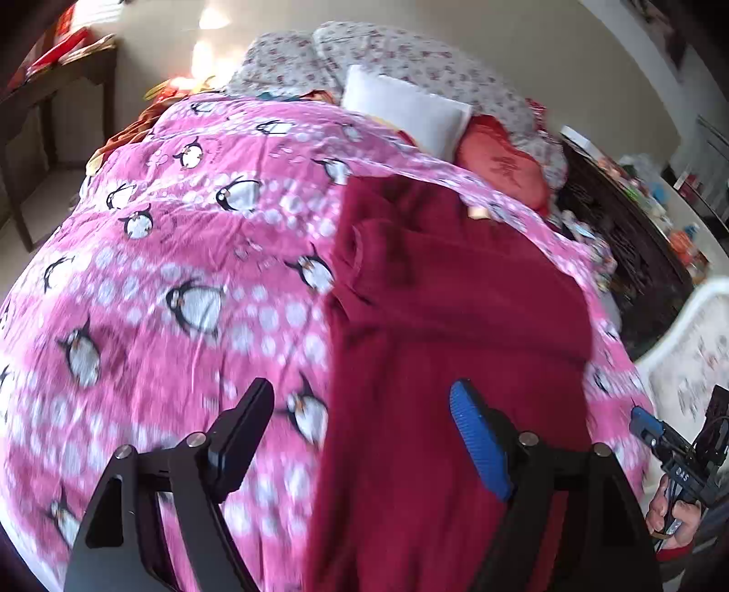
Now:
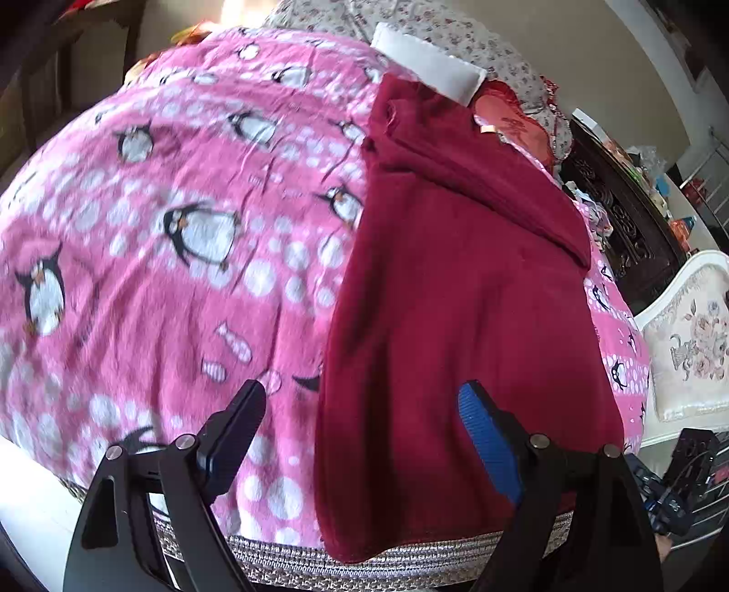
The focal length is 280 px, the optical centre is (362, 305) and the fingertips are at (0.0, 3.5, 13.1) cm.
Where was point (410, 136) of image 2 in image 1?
[380, 288]
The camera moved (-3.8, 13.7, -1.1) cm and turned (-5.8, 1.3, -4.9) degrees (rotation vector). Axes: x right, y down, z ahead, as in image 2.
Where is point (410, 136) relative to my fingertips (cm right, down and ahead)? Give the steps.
In image 1: (380, 288)
Lens distortion: too large to triangulate
Estimated depth ≈ 24.8 cm
Right of the camera ≈ 4.9 cm
Down from the camera ≈ -17.4 cm
From the fingertips = (right, down, depth) - fingertips = (4.9, -17.4, 24.8) - (0.0, 3.5, 13.1) = (4.9, -20.9, 11.7) cm
Between the fingers? no
